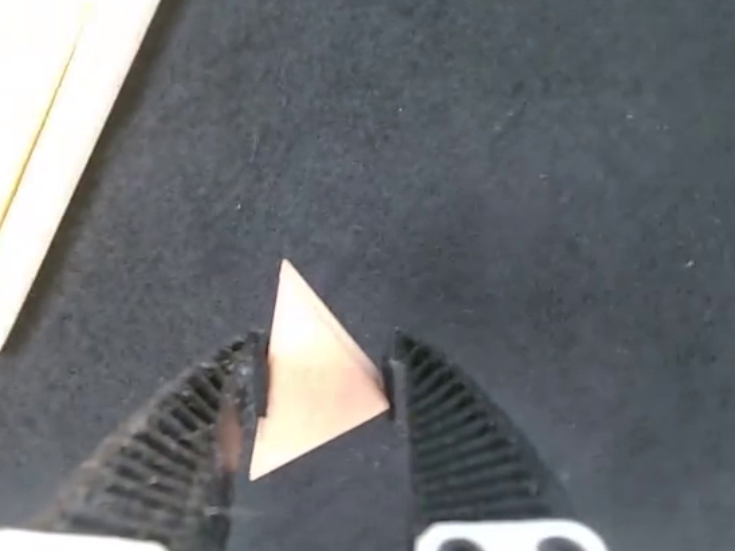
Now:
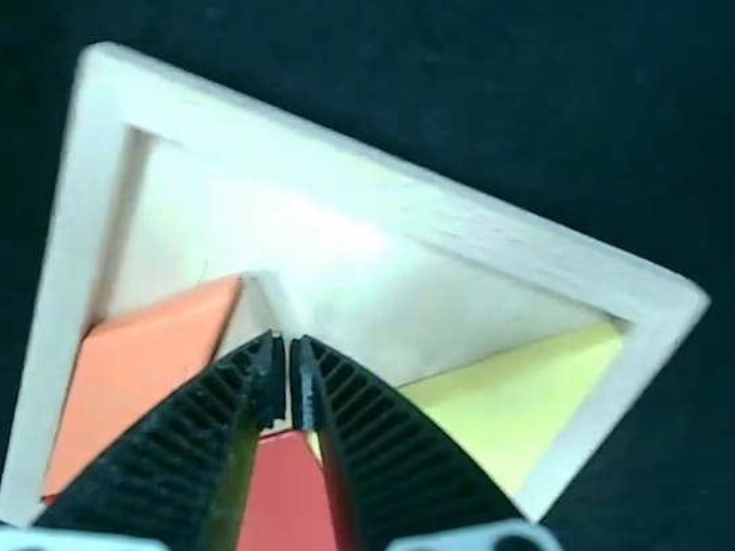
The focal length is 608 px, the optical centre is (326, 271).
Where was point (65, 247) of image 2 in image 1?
out of view
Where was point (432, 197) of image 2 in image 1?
out of view
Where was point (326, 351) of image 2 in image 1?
on the gripper
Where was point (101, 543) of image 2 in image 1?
on the gripper
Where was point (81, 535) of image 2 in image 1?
on the gripper
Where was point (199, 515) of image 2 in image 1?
on the gripper
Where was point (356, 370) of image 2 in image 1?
on the gripper
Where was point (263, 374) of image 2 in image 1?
on the gripper
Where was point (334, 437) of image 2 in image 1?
on the gripper
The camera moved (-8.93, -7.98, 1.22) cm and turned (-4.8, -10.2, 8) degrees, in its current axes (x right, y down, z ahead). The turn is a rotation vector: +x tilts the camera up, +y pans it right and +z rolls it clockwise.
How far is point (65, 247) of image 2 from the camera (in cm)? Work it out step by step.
Same point in image 1: out of view, so can't triangulate
Estimated depth: about 12.1 cm
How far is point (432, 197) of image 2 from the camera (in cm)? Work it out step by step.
Same point in image 1: out of view, so can't triangulate
Estimated depth: about 11.4 cm
